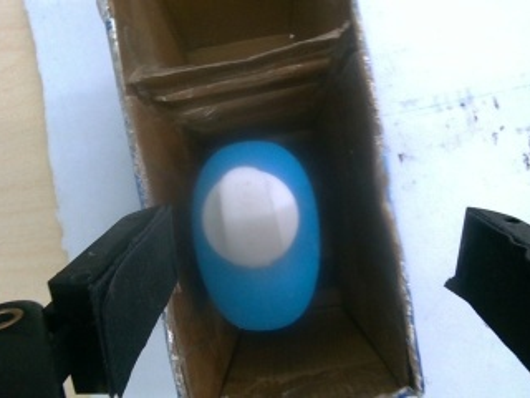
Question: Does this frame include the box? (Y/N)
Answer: Y

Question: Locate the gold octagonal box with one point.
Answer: I'd need a view that shows the gold octagonal box, and this one doesn't.

